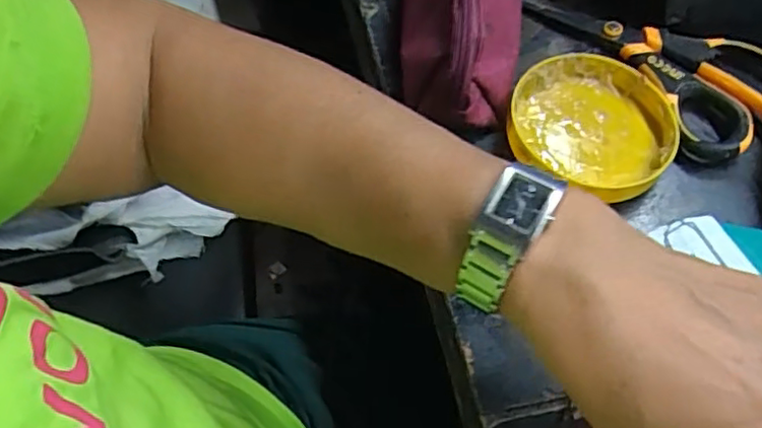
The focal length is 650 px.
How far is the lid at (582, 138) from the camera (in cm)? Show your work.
Edges: (515, 84), (673, 160)
Physical size ≈ 10.0 cm
Size in pixels = √((673 − 515)² + (160 − 84)²) = 175 px
Distance = focal length × physical size / size in pixels = 650 × 10.0 / 175 = 37.1 cm
